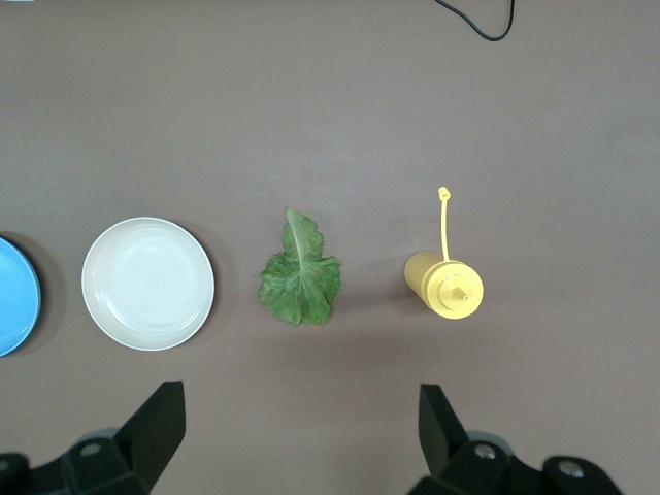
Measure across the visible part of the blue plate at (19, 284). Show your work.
Actual size ≈ 14.2 cm
Edge pixels: (20, 251), (20, 344)
Size in pixels = 344 - 251 = 93 px
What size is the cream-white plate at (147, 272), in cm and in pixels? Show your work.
Actual size ≈ 19.8 cm
Edge pixels: (100, 235), (195, 331)
Size in pixels = √((195 - 100)² + (331 - 235)²) = 135 px
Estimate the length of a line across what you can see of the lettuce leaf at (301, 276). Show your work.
Actual size ≈ 14.0 cm
Edge pixels: (285, 321), (319, 232)
Size in pixels = √((319 - 285)² + (321 - 232)²) = 95 px
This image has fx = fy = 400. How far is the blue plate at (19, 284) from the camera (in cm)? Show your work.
Distance from the camera = focal length · actual size / size in pixels = 400 · 14.2 / 93 = 61.1 cm
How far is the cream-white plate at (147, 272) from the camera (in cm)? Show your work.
Distance from the camera = focal length · actual size / size in pixels = 400 · 19.8 / 135 = 58.7 cm
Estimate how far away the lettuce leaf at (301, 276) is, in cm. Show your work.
Distance from the camera = focal length · actual size / size in pixels = 400 · 14.0 / 95 = 58.9 cm
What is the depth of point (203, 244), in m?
0.60
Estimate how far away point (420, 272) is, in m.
0.49
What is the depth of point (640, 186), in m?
0.57
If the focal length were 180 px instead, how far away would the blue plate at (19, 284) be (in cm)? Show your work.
Distance from the camera = focal length · actual size / size in pixels = 180 · 14.2 / 93 = 27.5 cm
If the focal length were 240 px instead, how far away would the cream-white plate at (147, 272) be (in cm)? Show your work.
Distance from the camera = focal length · actual size / size in pixels = 240 · 19.8 / 135 = 35.2 cm
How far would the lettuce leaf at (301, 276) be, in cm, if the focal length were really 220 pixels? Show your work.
Distance from the camera = focal length · actual size / size in pixels = 220 · 14.0 / 95 = 32.4 cm
